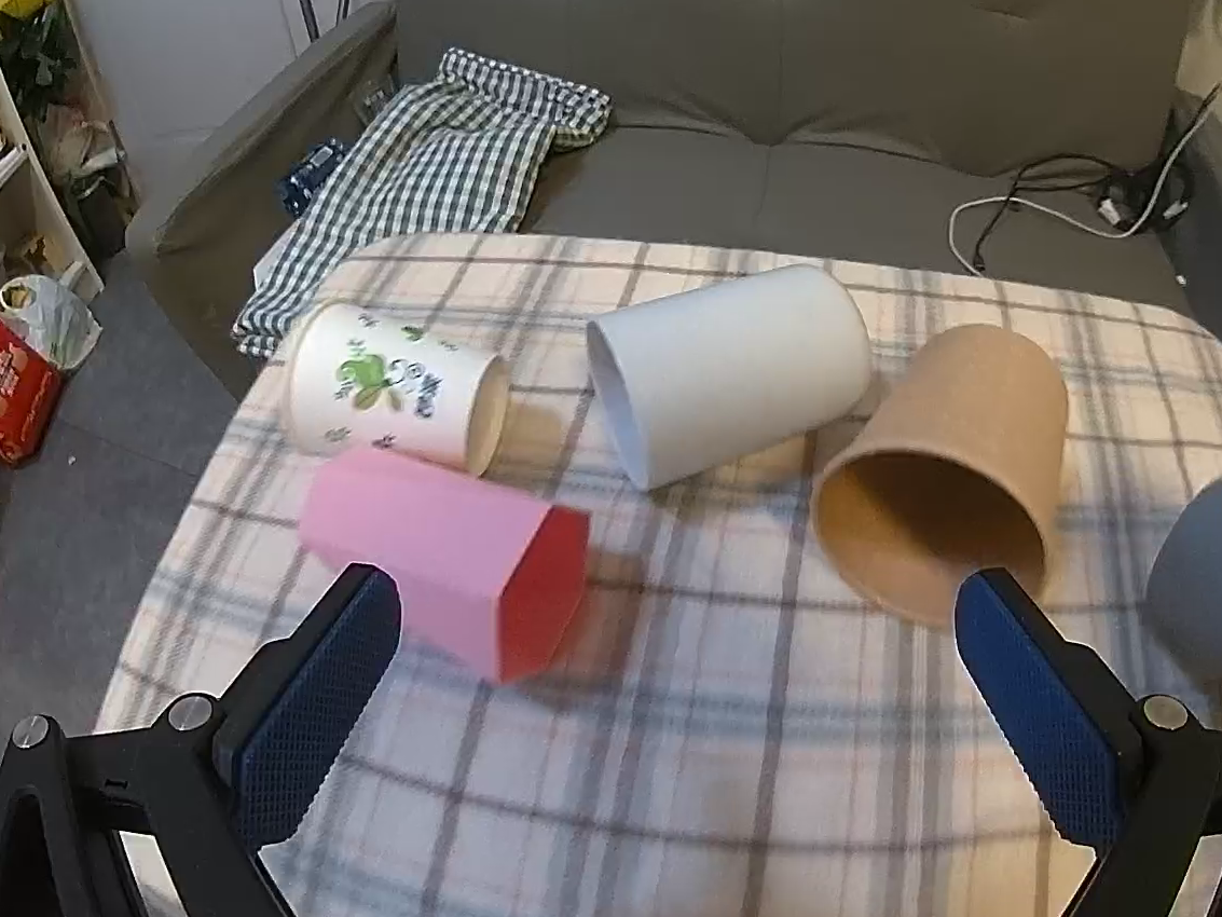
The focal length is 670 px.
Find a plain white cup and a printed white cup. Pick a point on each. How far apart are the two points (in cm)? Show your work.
Plain white cup: pixel (731, 387), depth ≈ 23.7 cm
Printed white cup: pixel (397, 393), depth ≈ 23.7 cm
Difference in the image plane ≈ 12.6 cm
Depth difference = 23.7 − 23.7 = 0.0 cm
Total distance = √(difference in the image plane² + depth difference²) = √(12.6² + 0.0²) = 12.6 cm
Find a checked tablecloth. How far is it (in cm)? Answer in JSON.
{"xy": [704, 776], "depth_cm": 19.4}
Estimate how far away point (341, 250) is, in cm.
65.9
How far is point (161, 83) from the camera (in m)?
1.11
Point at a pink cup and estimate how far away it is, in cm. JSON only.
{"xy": [445, 576], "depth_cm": 18.4}
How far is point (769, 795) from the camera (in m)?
0.19
